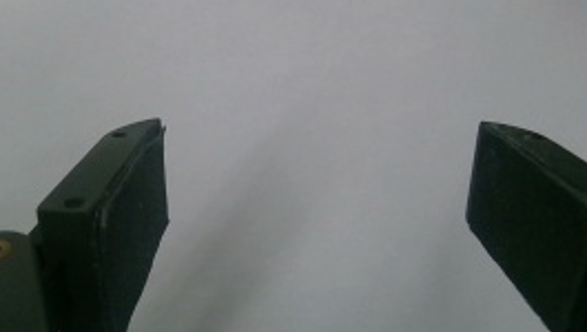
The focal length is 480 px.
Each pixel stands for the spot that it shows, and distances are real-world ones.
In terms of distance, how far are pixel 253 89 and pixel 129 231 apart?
3.94 inches

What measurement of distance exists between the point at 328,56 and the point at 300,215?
6.5cm

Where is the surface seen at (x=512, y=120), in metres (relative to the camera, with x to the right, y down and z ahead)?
(0.085, -0.018, 0.190)

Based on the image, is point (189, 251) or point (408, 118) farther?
point (408, 118)

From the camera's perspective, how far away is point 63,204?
6.9 centimetres

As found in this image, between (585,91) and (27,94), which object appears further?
(585,91)

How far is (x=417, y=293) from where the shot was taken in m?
0.16

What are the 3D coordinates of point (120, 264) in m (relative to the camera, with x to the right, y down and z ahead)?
(-0.028, 0.016, 0.077)

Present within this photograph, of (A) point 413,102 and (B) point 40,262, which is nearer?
(B) point 40,262

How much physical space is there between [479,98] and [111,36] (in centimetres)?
14.2

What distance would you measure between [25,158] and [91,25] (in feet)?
0.18

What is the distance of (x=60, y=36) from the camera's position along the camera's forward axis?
0.543 ft

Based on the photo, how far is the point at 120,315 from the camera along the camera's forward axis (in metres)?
0.08

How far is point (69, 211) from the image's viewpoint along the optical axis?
6.7cm

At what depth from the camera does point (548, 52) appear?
0.680ft

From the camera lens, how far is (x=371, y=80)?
0.603ft

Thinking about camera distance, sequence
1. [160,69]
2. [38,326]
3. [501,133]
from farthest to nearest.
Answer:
[160,69] → [501,133] → [38,326]

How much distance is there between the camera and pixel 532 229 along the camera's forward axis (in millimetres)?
88

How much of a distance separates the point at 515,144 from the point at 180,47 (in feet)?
0.40

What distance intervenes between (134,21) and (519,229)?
146 mm

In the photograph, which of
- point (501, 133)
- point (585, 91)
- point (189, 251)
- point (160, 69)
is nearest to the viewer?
point (501, 133)

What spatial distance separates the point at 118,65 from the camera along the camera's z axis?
0.17 metres

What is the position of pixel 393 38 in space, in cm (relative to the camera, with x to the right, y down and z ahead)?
(4.0, -5.2, 19.4)
